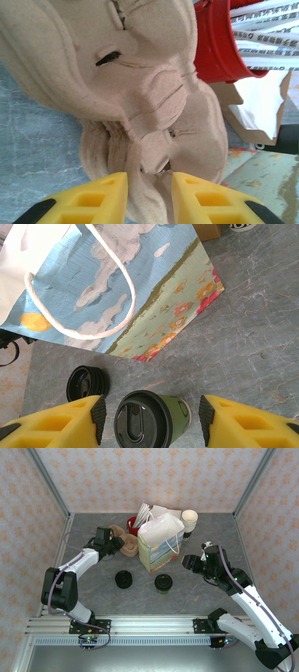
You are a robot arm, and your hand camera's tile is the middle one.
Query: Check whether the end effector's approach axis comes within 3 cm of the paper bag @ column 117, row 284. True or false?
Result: False
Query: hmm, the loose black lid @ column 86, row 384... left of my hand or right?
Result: Left
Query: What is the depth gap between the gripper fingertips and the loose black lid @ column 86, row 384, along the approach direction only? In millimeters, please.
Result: 255 mm
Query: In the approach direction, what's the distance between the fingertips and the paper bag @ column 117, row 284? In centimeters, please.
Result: 14 cm
